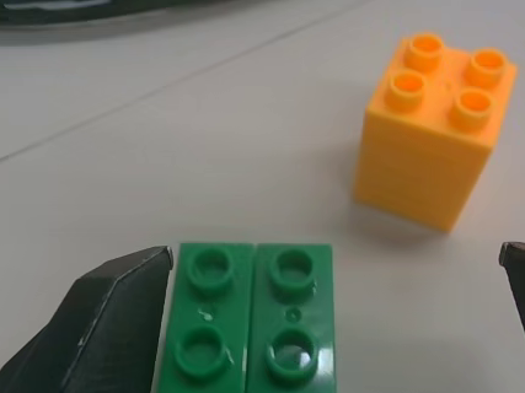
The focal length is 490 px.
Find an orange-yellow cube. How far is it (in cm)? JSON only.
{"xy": [435, 112], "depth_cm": 11.4}
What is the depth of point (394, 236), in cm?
13.2
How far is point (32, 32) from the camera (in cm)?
19.6
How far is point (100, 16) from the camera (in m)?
0.196
